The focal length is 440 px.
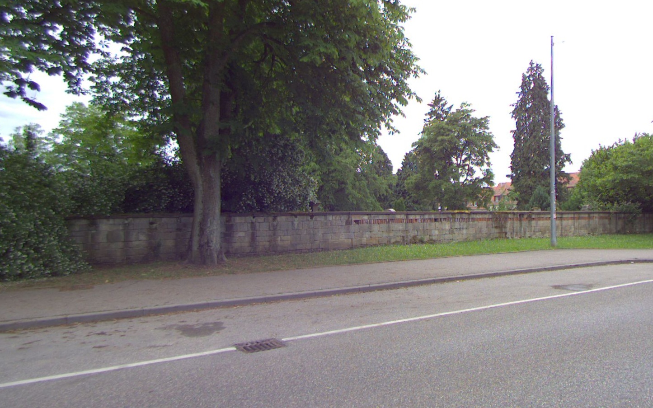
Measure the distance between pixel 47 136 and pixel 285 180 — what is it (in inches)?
1887

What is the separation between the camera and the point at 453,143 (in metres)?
57.9

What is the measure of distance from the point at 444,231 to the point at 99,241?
12.6 metres

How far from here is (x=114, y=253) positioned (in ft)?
42.5

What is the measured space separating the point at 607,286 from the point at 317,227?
9.24m

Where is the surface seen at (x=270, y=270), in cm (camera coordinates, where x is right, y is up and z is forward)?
(-133, -154, 1097)

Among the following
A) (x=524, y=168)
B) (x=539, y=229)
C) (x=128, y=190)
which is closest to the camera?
(x=128, y=190)

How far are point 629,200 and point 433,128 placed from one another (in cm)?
2903

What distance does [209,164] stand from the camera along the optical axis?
40.2 ft

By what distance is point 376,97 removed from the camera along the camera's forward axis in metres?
12.6

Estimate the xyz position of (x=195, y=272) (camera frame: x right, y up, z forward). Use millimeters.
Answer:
(-2973, -1495, 10568)

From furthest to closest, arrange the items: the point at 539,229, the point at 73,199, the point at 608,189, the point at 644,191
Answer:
the point at 644,191, the point at 608,189, the point at 539,229, the point at 73,199

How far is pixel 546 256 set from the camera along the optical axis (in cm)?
1323

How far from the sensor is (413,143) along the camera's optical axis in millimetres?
53103

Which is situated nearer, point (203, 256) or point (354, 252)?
point (203, 256)

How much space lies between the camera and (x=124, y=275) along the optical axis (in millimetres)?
10172

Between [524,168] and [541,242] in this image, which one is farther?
[524,168]

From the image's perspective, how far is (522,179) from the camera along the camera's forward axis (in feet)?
171

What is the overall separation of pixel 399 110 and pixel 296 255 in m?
5.33

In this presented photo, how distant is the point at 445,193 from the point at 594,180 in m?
28.0

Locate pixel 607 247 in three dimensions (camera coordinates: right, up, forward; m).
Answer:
(10.39, -1.56, 15.63)

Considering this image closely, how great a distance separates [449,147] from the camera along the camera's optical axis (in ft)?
192

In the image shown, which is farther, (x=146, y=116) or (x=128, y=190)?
(x=146, y=116)
